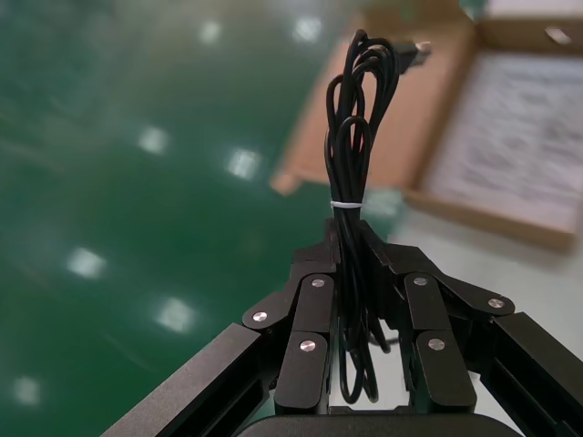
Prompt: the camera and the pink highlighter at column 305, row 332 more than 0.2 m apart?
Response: No pink highlighter in view, so I can't say.

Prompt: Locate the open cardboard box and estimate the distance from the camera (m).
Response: column 517, row 226, 0.377 m

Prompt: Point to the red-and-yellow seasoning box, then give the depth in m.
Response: This image doesn't seem to have a red-and-yellow seasoning box in it.

